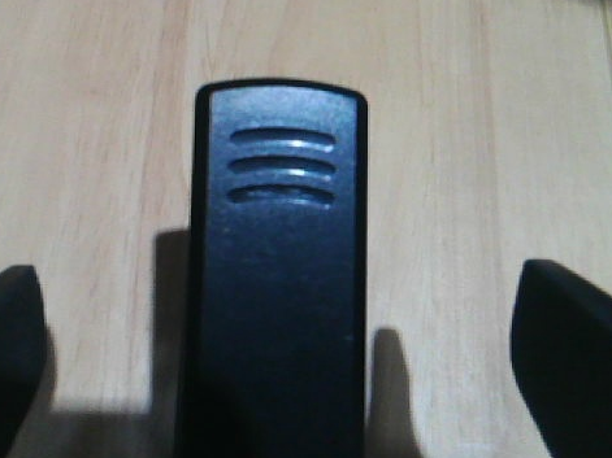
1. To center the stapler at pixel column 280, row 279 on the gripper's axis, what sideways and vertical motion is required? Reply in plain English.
Needs 0.0 inches to the left and 0.4 inches up to point at the stapler at pixel column 280, row 279.
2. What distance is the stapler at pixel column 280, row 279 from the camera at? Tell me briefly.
It's 4.3 inches away.
